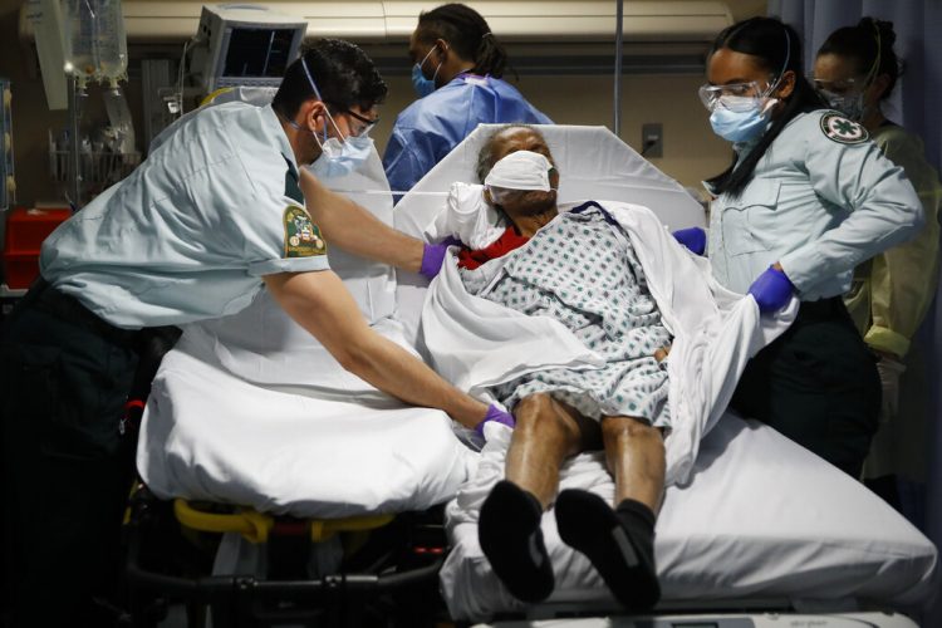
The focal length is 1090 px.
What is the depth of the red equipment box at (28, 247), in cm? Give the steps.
Edges: (53, 206), (8, 288)
True size ≈ 32.5 cm
Size in the image = sqrt((53 - 8)^2 + (288 - 206)^2) = 94 px
Depth = focal length * true size / size in the image = 1090 * 32.5 / 94 = 376.9 cm
